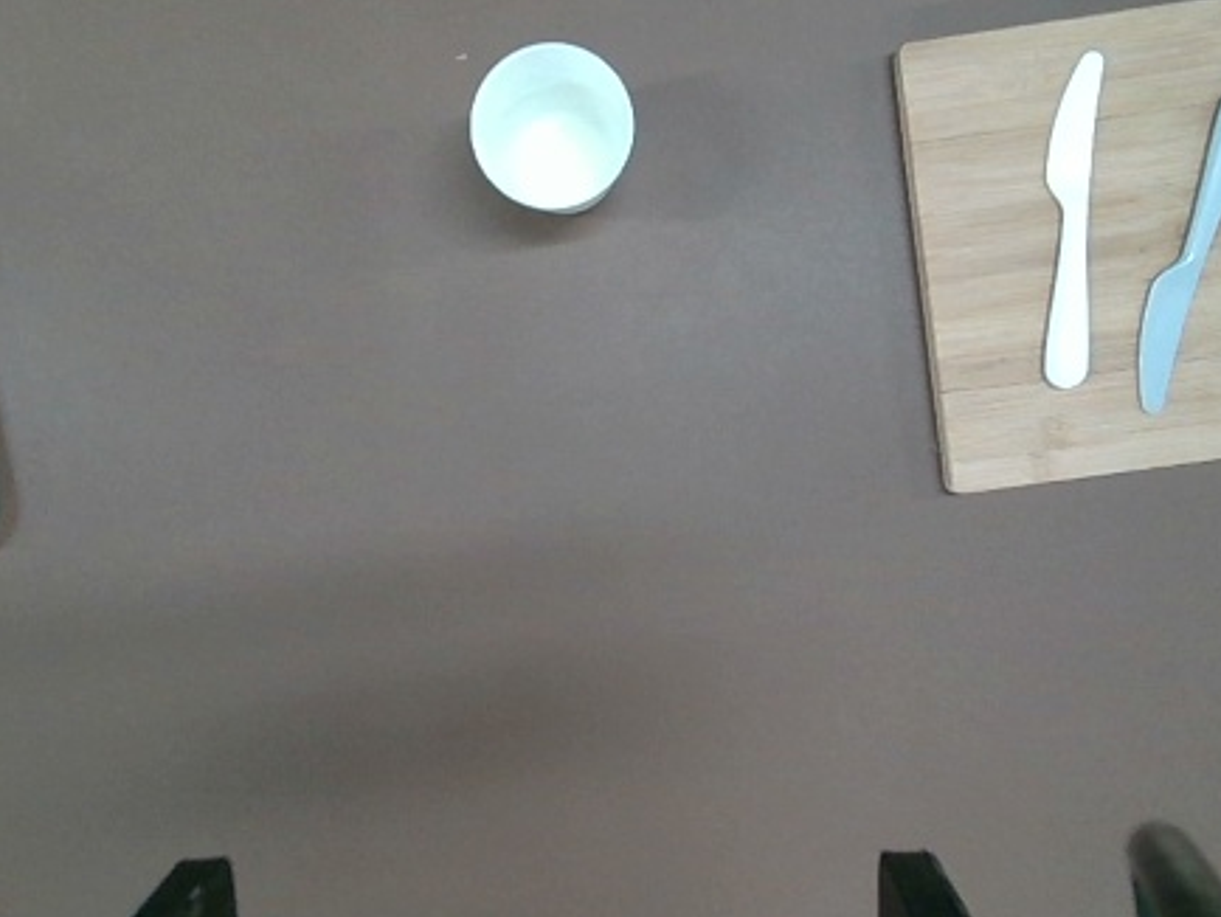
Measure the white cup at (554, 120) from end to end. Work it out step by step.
Actual size ≈ 8.6 cm
Opposite edges: (515, 200), (589, 52)
Apparent size = sqrt((589 - 515)^2 + (200 - 52)^2) = 165 px
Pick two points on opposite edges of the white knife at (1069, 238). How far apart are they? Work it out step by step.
Actual size ≈ 16.6 cm
Opposite edges: (1063, 387), (1076, 66)
Apparent size = sqrt((1076 - 1063)^2 + (387 - 66)^2) = 321 px
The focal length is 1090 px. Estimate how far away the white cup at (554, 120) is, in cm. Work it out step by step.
Depth = focal length * actual size / apparent size = 1090 * 8.6 / 165 = 56.8 cm
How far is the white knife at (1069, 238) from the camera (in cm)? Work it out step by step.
Depth = focal length * actual size / apparent size = 1090 * 16.6 / 321 = 56.4 cm
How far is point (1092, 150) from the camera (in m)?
0.563
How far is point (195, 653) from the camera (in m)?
0.612
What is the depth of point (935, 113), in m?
0.566
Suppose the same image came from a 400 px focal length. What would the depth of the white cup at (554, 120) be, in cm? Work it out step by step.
Depth = focal length * actual size / apparent size = 400 * 8.6 / 165 = 20.8 cm
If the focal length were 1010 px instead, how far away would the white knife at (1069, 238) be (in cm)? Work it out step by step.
Depth = focal length * actual size / apparent size = 1010 * 16.6 / 321 = 52.2 cm
